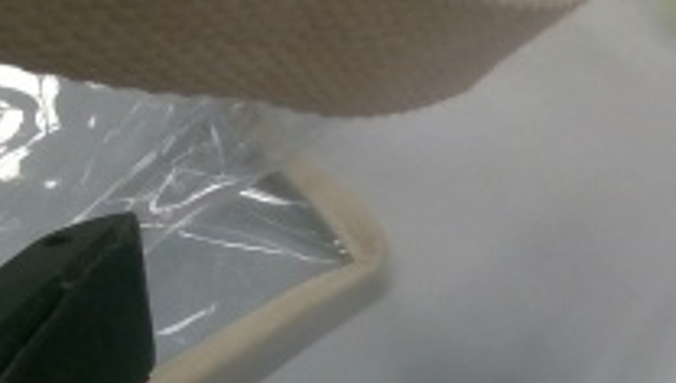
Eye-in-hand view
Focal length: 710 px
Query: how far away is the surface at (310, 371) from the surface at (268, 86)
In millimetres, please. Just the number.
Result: 105
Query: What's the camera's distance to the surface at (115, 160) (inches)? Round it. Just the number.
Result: 8
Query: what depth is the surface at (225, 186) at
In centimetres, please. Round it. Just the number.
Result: 20
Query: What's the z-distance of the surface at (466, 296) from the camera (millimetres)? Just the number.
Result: 189
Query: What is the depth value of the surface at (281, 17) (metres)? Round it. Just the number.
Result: 0.07
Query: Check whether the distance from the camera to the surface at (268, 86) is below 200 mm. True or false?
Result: true
